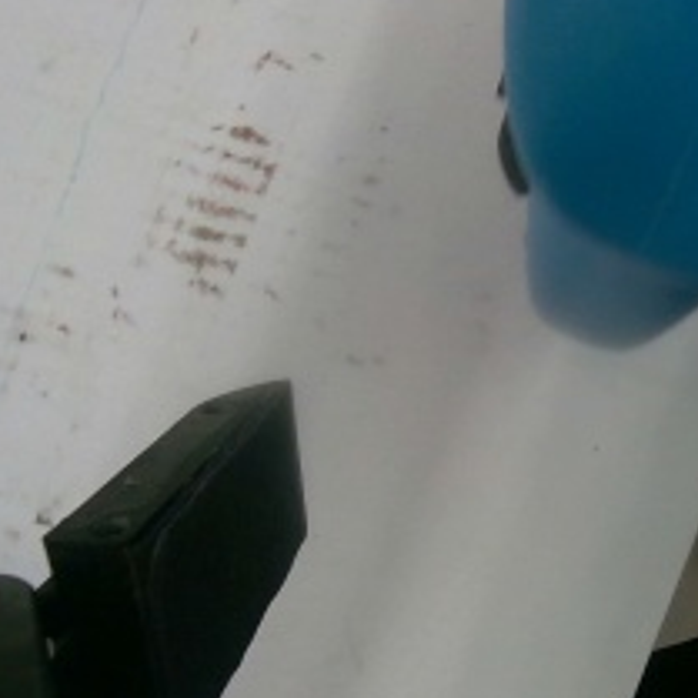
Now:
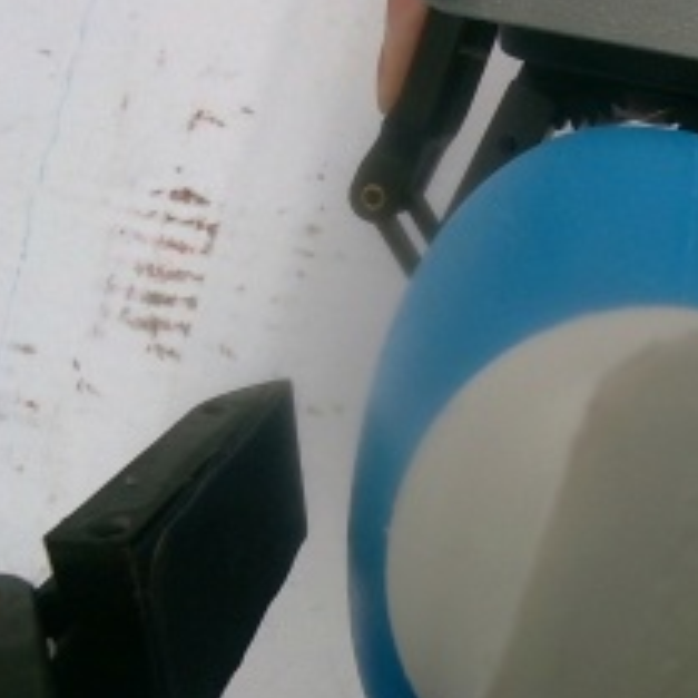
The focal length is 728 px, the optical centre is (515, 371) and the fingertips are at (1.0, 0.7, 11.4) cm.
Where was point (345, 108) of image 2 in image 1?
[417, 62]
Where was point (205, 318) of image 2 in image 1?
[252, 258]
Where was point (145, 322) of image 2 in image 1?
[191, 255]
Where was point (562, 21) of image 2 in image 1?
out of view
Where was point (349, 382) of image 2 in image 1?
[391, 336]
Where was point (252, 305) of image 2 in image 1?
[301, 249]
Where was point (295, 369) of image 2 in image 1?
[337, 318]
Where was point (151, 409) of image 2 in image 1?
[188, 344]
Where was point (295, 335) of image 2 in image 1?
[341, 284]
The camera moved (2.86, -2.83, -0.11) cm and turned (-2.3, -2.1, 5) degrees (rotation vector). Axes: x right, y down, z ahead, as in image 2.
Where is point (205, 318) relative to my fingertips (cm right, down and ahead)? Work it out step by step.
In image 1: (252, 258)
Lens distortion: small
Without the rotation = (252, 258) rotated by (2.3, 2.1, -5) degrees = (270, 252)
Disparity in y = 252 − 318 = -66 px
Pixels from centre = 252 − 371 = -119 px
Depth = (focal length × move down − pixels from centre × move ahead) ÷ disparity = (728 × (-2.83) − (-119) × (-0.11)) ÷ (-66) = (-2060.24 − 13.09) ÷ (-66) = -2073.33 ÷ (-66) = 31.4 cm
Right of the camera = (x − centre x) × depth ÷ focal length = (205 − 515) × 31.4 ÷ 728 = -13.4 cm
Down from the camera = (y − centre y) × depth ÷ focal length = (318 − 371) × 31.4 ÷ 728 = -2.3 cm
From the fingertips = (right, down, depth) − fingertips = (-13.4, -2.3, 31.4) − (1.0, 0.7, 11.4) = (-14.4, -3.0, 20.0) cm
Would the fingertips close on that exact spot? no
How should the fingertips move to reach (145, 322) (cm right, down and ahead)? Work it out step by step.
In image 1: (191, 255)
Lens distortion: small
Without the rotation = (191, 255) rotated by (2.3, 2.1, -5) degrees = (211, 254)
Disparity in y = 254 − 322 = -68 px
Pixels from centre = 254 − 371 = -117 px
Depth = (focal length × move down − pixels from centre × move ahead) ÷ disparity = (728 × (-2.83) − (-117) × (-0.11)) ÷ (-68) = (-2060.24 − 12.87) ÷ (-68) = -2073.11 ÷ (-68) = 30.5 cm
Right of the camera ≈ -15.7 cm
Down from the camera ≈ -2.1 cm
From the fingertips = (right, down, depth) − fingertips = (-15.7, -2.1, 30.5) − (1.0, 0.7, 11.4) = (-16.7, -2.8, 19.1) cm
Would the fingertips close on that exact spot? no
